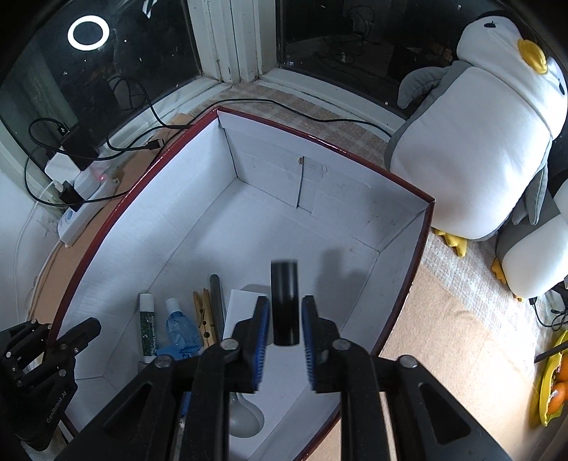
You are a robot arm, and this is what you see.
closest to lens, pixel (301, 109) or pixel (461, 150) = pixel (461, 150)
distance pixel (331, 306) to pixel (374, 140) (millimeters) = 248
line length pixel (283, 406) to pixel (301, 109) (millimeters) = 399
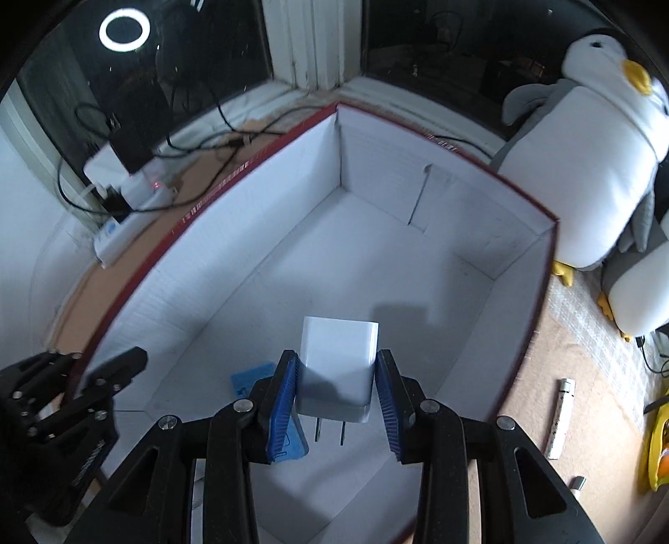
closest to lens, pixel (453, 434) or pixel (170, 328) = pixel (453, 434)
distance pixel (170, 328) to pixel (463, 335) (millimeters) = 229
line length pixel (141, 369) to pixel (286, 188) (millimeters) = 173
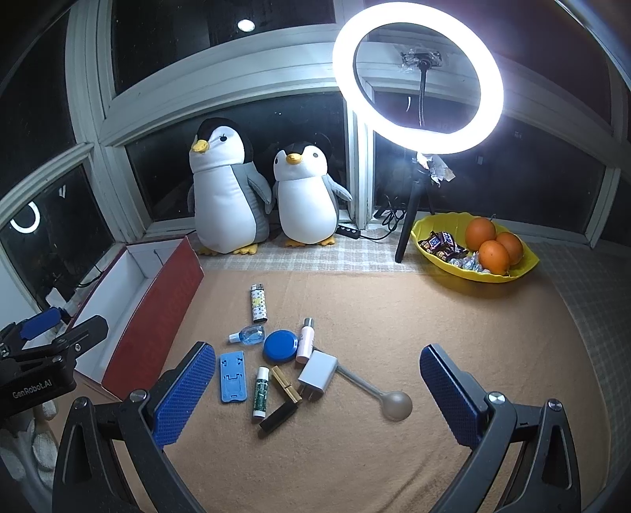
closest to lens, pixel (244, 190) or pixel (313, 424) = pixel (313, 424)
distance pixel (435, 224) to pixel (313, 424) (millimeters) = 459
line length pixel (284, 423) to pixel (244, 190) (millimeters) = 420
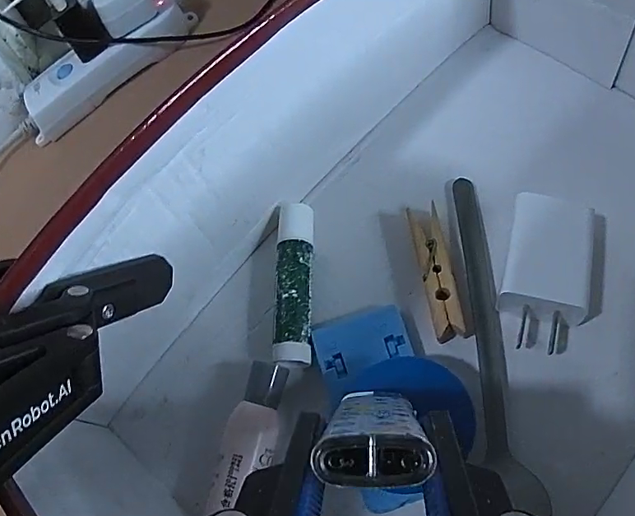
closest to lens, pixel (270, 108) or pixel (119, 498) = pixel (119, 498)
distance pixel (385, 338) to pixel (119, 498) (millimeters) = 118
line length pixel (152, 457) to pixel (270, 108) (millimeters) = 153
